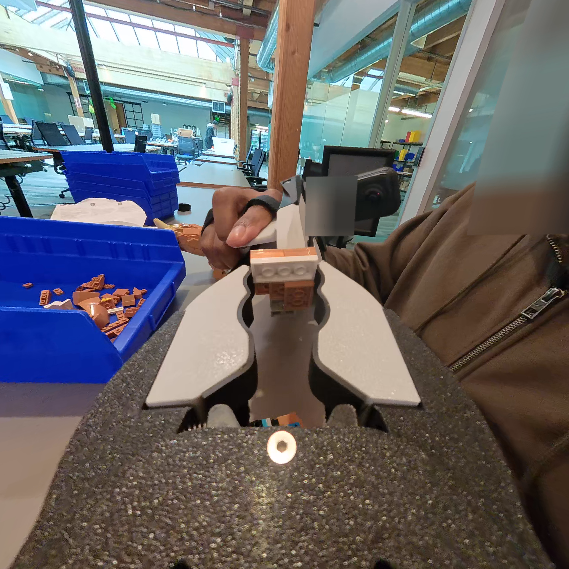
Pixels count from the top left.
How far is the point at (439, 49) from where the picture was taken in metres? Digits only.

3.91

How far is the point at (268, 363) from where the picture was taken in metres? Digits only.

0.29

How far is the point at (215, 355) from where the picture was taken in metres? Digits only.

0.07

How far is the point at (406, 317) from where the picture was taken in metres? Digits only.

0.33

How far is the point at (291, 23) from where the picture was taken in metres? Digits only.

1.32

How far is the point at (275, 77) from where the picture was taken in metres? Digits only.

1.52

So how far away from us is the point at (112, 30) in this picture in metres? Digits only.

4.79

